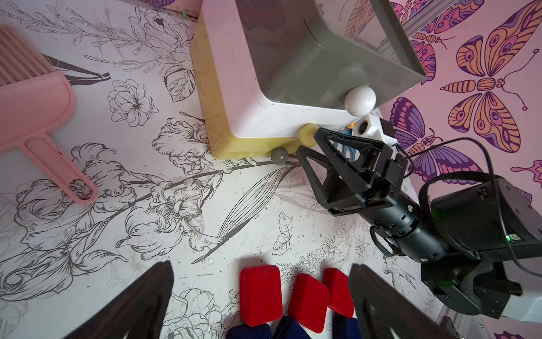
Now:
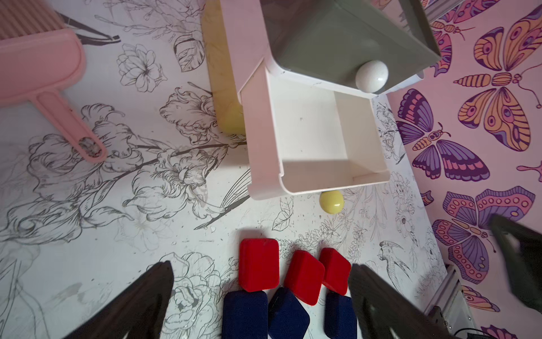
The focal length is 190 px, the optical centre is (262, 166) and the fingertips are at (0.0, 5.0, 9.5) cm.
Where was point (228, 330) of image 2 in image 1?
out of view
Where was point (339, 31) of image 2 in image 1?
[324, 65]
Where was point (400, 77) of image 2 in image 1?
[388, 97]
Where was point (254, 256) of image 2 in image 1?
[255, 285]
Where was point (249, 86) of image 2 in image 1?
[239, 116]
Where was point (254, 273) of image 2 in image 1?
[256, 304]
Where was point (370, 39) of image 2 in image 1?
[354, 65]
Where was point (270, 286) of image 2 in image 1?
[274, 317]
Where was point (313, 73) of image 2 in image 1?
[302, 102]
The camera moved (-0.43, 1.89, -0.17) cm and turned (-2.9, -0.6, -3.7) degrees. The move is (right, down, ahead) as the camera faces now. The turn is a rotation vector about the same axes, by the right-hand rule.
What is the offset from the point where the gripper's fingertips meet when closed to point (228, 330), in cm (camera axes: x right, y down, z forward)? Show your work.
Same point in image 1: out of view, so can't triangulate
Estimated depth: about 21.8 cm
Right of the camera: about -3.9 cm
Down from the camera: about 17.6 cm
From the fingertips = (right, down, depth) - fingertips = (-3.9, 17.6, 21.8) - (0.0, 5.0, 9.5) = (-3.9, 12.6, 12.3) cm
Between the fingers? no
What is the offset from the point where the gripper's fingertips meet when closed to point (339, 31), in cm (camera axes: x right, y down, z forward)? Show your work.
Same point in image 1: (324, 65)
Lens distortion: small
Without the rotation = (324, 65) rotated by (2.9, 0.6, 3.7) degrees = (335, 56)
Disparity in y = 56 - 31 = 25 px
Pixels from centre = 56 - 166 = -110 px
Depth = (focal length * move down - pixels from centre * move ahead) / disparity = (190 * 1.89 - (-110) * (-0.17)) / 25 = (359.1 - 18.7) / 25 = 340.4 / 25 = 13.6 cm
Right of the camera: about 5.5 cm
Down from the camera: about -9.0 cm
From the fingertips = (right, down, depth) - fingertips = (5.5, -9.0, 13.6) - (0.0, 5.0, 9.5) = (5.5, -14.0, 4.1) cm
Between the fingers? no
